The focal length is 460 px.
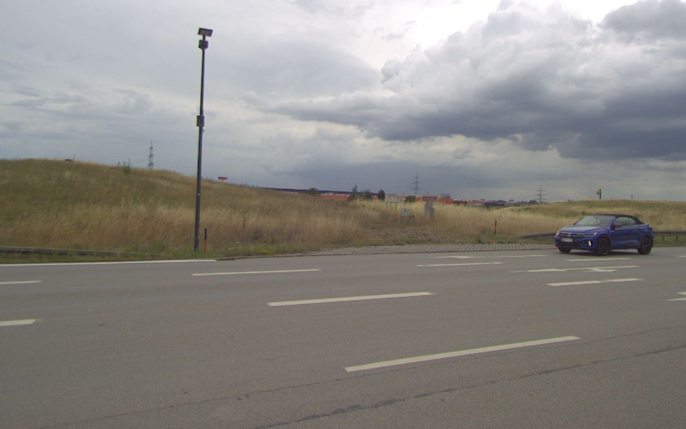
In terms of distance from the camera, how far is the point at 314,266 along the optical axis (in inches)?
448

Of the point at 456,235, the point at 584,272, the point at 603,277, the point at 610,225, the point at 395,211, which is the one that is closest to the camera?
the point at 603,277

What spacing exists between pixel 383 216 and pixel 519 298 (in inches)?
784

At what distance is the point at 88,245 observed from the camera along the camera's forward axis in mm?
15374

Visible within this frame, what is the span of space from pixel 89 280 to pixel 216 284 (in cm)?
258

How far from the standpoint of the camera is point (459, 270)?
1103 centimetres

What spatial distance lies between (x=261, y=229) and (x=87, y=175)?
19.7 metres

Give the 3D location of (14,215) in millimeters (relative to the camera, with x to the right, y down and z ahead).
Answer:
(-13027, 40, 18112)

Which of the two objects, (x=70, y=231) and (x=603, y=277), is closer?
(x=603, y=277)

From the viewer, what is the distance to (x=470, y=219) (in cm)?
2704

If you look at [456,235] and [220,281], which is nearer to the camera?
[220,281]

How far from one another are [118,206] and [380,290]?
583 inches

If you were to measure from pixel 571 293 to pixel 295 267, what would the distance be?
5834mm

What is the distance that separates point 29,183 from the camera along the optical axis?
85.4ft

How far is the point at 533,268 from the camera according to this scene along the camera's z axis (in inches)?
460

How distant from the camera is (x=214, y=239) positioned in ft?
58.3

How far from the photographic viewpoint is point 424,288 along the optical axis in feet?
27.7

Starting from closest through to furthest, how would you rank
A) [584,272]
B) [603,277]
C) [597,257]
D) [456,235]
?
1. [603,277]
2. [584,272]
3. [597,257]
4. [456,235]

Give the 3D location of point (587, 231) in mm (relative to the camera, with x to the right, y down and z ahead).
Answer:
(9486, 642, 17899)

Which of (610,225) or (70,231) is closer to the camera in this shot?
(70,231)

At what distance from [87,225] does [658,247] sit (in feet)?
75.5

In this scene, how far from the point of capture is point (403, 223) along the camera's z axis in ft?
89.4

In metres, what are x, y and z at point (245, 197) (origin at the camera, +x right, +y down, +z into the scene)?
(-6.44, -1.10, 30.38)
